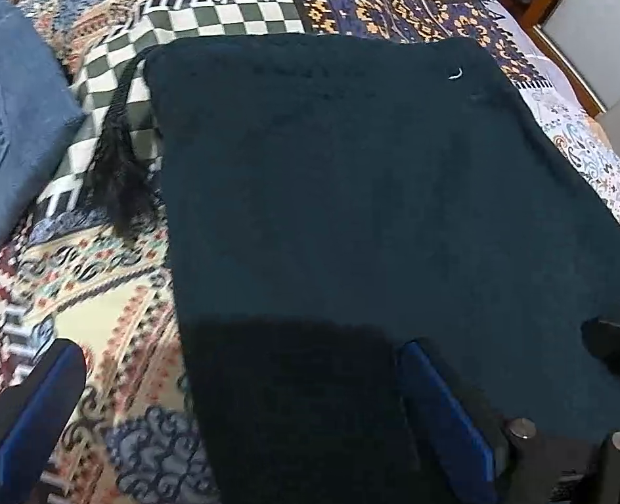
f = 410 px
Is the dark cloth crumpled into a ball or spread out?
Spread out
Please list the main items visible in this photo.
Dark cloth, black tassel, patterned fabric, blue denim-like fabric, gripper fingers
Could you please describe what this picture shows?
A dark piece of fabric with a black tassel at one corner lies on a multicoloured patterned cloth, with blue denim-like fabric to the left and the gripper's fingers in the foreground.
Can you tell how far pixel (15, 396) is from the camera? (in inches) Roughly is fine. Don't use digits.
Three inches
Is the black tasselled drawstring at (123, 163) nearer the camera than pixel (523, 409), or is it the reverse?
Pixel (523, 409)
